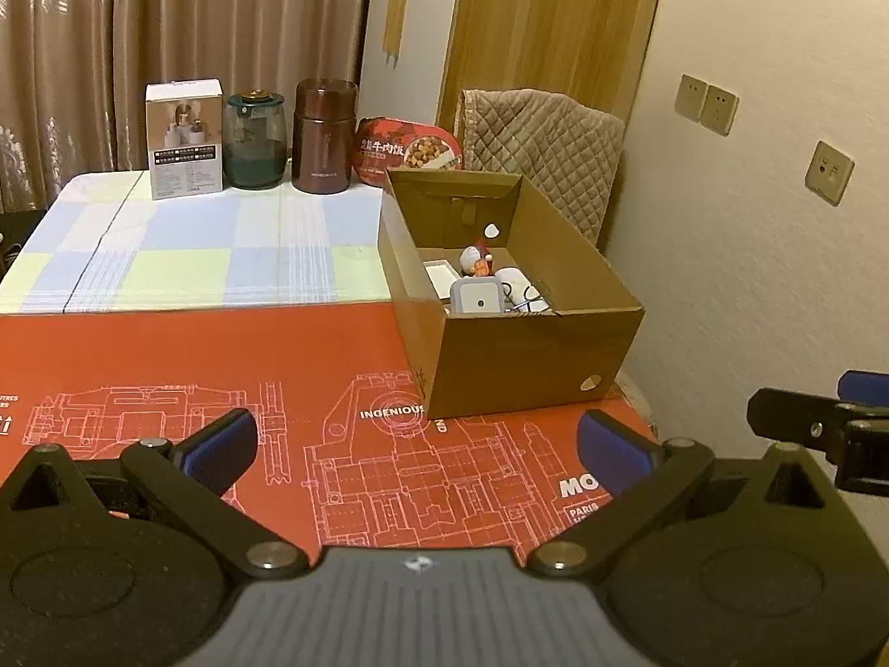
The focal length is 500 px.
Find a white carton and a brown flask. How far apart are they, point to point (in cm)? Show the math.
White carton: at (183, 114), depth: about 70.7 cm
Brown flask: at (326, 104), depth: about 78.0 cm
Difference across the image: about 23.1 cm
Depth difference = 78.0 - 70.7 = 7.3 cm
Total distance = sqrt(difference across the image^2 + depth difference^2) = sqrt(23.1^2 + 7.3^2) = 24.2 cm
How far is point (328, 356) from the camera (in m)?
0.537
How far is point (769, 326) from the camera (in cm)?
78.0
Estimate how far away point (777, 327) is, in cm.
75.9
